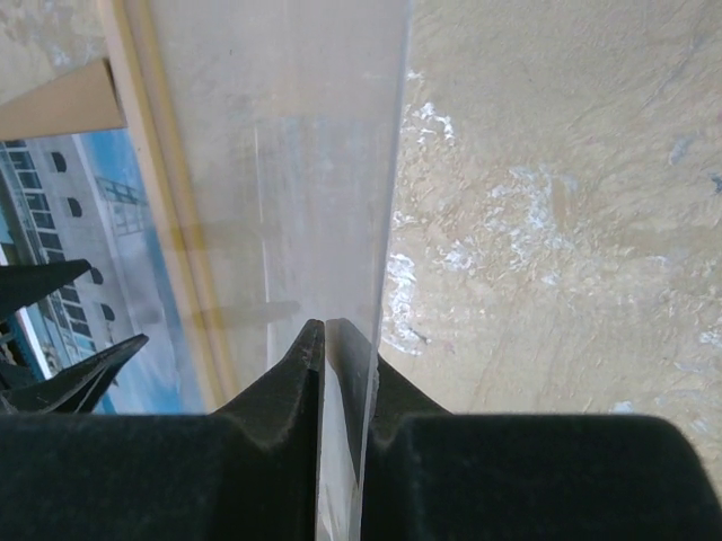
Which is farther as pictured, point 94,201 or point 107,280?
point 107,280

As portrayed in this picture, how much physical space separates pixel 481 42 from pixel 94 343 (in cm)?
42.5

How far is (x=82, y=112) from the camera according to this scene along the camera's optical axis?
0.337 metres

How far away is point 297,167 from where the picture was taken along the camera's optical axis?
0.264 metres

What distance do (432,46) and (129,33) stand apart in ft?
0.640

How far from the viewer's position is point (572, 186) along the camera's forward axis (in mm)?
201

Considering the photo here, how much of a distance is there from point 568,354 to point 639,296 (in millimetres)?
41

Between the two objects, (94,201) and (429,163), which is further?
(94,201)

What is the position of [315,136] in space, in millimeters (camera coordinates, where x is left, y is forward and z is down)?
(24, 252, -68)

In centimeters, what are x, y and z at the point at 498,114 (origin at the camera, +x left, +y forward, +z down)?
(-5.6, 20.5, -6.4)

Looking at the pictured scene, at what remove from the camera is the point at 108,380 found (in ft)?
1.146

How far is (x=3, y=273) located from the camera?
0.317 metres

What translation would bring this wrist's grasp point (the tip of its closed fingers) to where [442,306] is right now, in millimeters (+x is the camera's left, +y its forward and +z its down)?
(-50, 101, 0)

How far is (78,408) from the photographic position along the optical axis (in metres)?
0.327

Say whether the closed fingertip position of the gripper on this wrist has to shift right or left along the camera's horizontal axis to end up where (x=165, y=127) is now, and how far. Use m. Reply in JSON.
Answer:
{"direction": "left", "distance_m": 0.113}

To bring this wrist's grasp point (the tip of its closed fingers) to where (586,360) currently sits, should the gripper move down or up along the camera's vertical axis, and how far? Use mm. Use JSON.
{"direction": "down", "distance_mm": 23}

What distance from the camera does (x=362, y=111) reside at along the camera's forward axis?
232 millimetres

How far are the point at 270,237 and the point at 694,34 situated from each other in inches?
8.49

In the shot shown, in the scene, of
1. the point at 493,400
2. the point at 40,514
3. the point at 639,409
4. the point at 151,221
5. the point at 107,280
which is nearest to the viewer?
the point at 40,514

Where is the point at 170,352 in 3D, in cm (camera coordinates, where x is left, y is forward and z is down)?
(15.4, 38.9, 6.6)

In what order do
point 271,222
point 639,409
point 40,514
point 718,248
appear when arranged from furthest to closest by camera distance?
point 271,222, point 639,409, point 718,248, point 40,514

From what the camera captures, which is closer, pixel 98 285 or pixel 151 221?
pixel 151 221

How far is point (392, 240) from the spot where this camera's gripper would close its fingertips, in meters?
0.110

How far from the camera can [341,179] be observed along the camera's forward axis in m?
0.251

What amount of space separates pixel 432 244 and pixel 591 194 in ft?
0.240

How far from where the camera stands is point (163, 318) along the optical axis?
37.7cm

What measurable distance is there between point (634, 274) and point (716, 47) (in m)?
0.083
